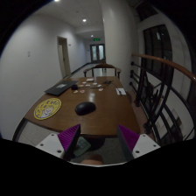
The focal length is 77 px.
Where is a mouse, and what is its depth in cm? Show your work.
Pixel: (85, 108)
Edges: (74, 108), (95, 108)
Size in the image = 95 − 74 = 21 px
Physical size ≈ 10.8 cm
Distance = focal length × physical size / size in the image = 77 × 10.8 / 21 = 39.6 cm
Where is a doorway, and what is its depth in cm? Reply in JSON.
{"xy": [97, 52], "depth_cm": 592.4}
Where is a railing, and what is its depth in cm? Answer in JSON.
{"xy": [156, 87], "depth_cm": 73.0}
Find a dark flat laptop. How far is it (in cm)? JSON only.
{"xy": [59, 88], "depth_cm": 63.3}
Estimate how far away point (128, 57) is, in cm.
136.0
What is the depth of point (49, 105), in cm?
44.0
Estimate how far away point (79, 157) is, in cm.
70.4
